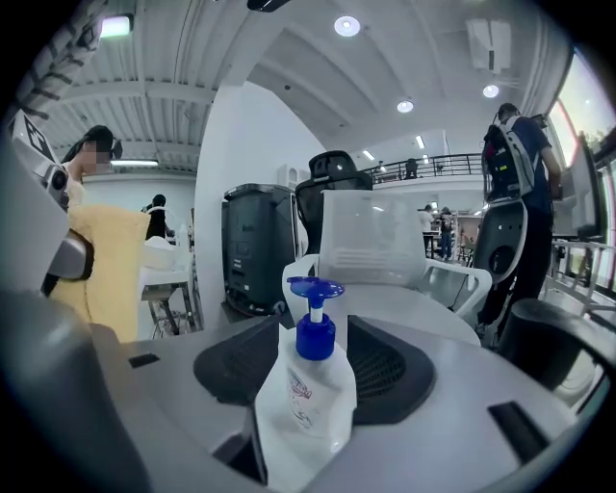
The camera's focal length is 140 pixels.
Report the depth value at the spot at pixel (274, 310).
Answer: 1.048 metres
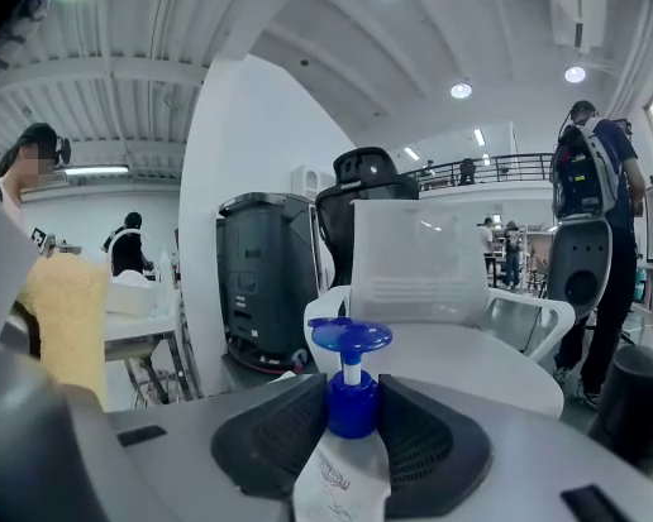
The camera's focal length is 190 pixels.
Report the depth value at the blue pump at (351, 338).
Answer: 0.085 metres
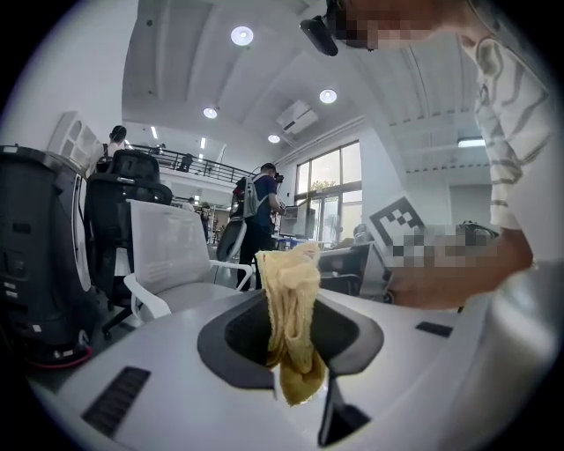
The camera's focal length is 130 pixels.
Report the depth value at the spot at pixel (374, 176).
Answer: 3.343 metres
